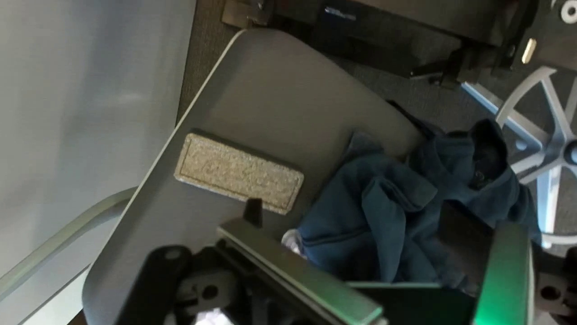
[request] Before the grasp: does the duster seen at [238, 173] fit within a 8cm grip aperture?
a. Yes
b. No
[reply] a
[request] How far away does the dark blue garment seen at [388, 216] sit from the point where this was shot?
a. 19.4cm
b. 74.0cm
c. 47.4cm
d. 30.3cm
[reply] d
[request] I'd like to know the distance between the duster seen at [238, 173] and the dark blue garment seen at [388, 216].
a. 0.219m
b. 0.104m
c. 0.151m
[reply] c
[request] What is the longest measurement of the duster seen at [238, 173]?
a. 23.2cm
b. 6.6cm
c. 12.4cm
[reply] c
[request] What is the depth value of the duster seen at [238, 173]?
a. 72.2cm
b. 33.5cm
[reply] b
